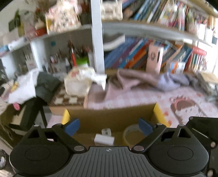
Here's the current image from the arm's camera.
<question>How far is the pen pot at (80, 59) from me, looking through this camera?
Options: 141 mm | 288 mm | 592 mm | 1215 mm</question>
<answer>592 mm</answer>
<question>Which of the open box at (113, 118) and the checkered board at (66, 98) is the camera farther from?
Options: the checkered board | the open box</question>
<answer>the checkered board</answer>
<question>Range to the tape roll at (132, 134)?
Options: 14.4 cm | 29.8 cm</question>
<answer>29.8 cm</answer>
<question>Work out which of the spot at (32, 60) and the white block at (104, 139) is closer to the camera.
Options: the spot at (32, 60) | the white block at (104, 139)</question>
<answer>the white block at (104, 139)</answer>
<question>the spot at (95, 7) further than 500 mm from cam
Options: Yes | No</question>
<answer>No</answer>
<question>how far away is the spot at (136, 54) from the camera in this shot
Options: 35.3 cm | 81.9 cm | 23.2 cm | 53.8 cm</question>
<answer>53.8 cm</answer>
